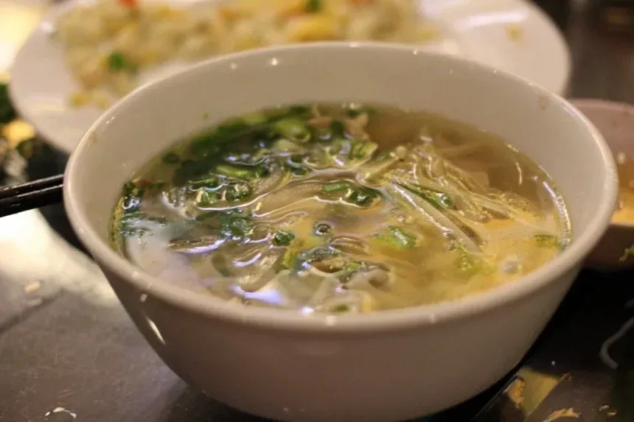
What size is the bowl rim at pixel (x=342, y=320) along its longest edge? Measure in cm. -> 14.9 cm
